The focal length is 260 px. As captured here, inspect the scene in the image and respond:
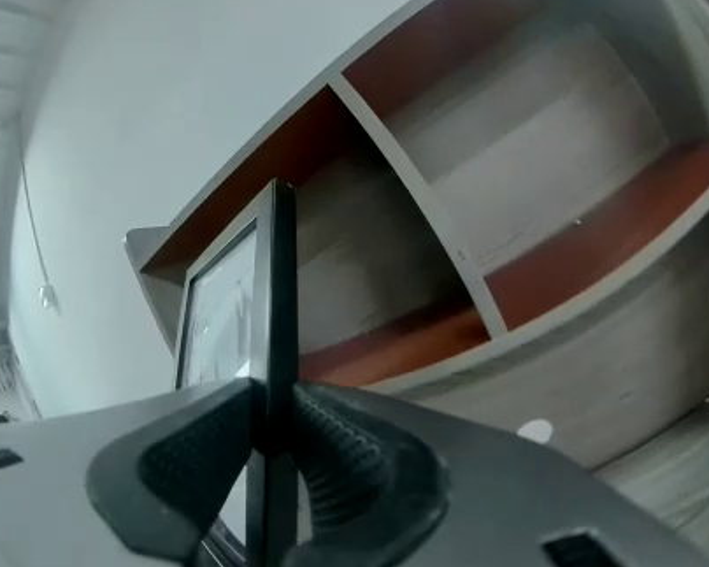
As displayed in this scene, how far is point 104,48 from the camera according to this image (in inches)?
13.77

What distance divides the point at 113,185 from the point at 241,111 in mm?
420

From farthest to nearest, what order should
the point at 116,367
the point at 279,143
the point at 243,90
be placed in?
the point at 116,367, the point at 243,90, the point at 279,143

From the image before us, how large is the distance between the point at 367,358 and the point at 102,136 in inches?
31.08

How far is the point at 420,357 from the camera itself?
20.8cm

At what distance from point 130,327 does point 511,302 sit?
754 mm

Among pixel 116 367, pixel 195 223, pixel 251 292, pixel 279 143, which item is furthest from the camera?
pixel 116 367

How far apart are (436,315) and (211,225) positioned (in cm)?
26.1

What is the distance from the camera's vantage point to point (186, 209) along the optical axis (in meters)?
0.220

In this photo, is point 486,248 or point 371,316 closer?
point 486,248

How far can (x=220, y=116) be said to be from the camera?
0.328 meters

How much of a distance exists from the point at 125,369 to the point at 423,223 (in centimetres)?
84.2

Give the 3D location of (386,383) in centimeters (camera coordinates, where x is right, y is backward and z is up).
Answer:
(2.6, -20.0, -7.5)

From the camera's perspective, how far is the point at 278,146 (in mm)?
203

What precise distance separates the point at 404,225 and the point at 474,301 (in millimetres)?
142

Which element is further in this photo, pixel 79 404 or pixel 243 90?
pixel 79 404

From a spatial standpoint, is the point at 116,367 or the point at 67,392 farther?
the point at 67,392

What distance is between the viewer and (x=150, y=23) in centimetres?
30.7

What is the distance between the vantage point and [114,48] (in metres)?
0.342

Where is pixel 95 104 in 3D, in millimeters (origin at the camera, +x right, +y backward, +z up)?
(-678, -397, 492)

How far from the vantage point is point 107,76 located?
0.367 m

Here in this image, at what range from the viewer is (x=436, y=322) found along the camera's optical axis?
25.4cm

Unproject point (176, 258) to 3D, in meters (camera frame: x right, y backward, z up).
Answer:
(-0.229, -0.291, 0.029)
